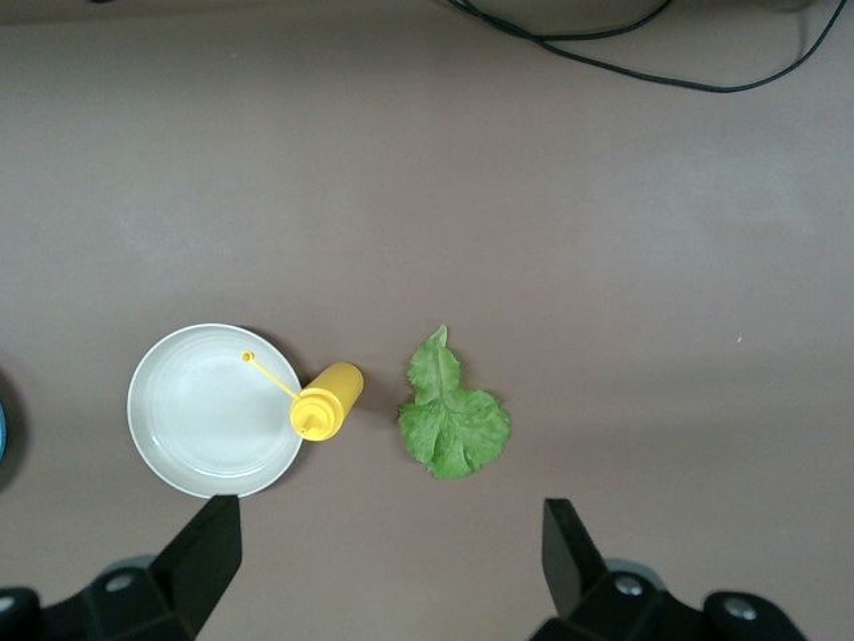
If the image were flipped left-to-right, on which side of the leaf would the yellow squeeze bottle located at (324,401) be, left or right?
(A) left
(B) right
B

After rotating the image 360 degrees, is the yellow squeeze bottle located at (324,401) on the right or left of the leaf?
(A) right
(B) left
B

